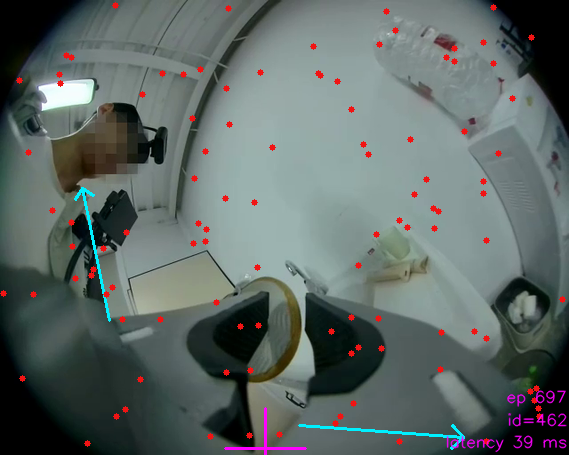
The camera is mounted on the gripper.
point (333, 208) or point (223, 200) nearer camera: point (333, 208)
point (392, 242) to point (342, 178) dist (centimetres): 31.6
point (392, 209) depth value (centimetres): 43.9
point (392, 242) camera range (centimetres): 37.1
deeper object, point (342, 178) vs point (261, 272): point (261, 272)
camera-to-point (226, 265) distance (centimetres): 121.6
